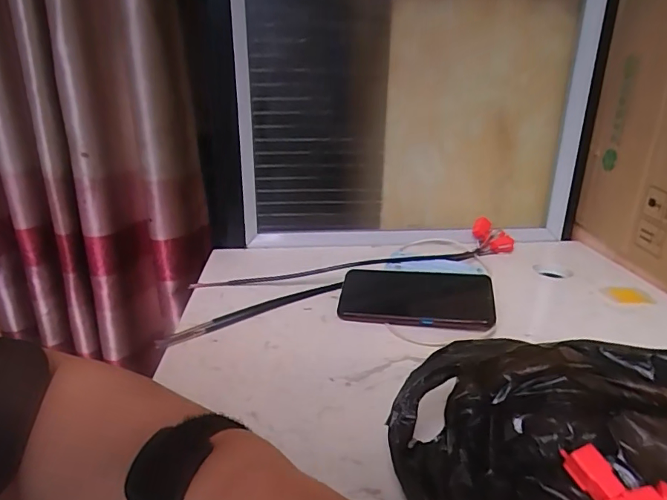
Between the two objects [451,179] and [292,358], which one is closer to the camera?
[292,358]

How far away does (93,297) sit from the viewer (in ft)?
2.613

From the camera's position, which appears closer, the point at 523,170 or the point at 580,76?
the point at 580,76

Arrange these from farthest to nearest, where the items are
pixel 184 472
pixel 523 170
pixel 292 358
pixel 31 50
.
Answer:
pixel 523 170 → pixel 31 50 → pixel 292 358 → pixel 184 472

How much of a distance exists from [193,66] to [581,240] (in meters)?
0.650

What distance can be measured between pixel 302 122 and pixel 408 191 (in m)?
0.237

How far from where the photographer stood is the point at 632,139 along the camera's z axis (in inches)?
24.75

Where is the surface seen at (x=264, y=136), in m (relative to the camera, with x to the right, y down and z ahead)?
(-0.093, -0.152, 0.620)

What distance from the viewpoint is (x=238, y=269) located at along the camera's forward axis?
674 millimetres

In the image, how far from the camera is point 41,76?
26.31 inches

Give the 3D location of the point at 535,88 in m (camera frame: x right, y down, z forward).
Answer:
(0.345, -0.275, 0.785)

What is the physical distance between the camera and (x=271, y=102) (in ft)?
1.973

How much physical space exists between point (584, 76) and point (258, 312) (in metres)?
0.627

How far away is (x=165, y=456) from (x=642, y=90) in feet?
2.334

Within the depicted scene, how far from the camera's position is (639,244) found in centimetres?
60.4

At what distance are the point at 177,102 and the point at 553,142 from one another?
27.69 inches

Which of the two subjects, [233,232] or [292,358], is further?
[233,232]

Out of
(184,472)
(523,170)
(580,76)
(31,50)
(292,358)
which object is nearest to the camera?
(184,472)

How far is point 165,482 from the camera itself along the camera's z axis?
20.1cm

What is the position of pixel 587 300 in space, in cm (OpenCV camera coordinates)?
(30.7, 6.1, 55.5)

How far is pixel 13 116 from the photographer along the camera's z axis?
2.338 feet

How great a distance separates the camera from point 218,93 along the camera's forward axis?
586 millimetres

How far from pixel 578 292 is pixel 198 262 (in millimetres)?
552
